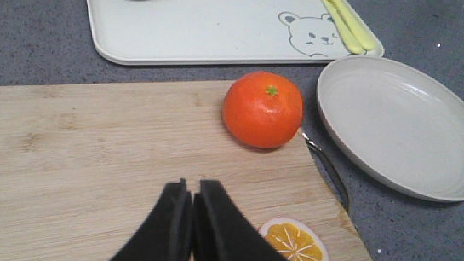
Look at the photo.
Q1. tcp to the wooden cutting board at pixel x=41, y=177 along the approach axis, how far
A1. About 181 mm.

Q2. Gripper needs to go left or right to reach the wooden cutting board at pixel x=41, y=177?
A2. Left.

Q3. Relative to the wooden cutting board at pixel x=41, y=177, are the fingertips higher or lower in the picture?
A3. Lower.

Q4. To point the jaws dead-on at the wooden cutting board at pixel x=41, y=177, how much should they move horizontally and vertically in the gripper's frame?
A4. 109 mm to the left, 83 mm down.

